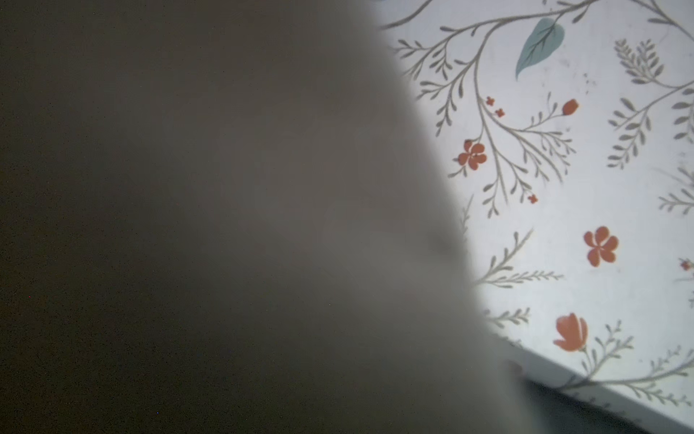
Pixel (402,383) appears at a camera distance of 105 millimeters.
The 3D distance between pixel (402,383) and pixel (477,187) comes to 89 millimeters.
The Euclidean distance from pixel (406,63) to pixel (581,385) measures 160 millimeters.
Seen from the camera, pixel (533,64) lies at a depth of 118 millimeters.
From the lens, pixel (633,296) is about 111 millimeters away.
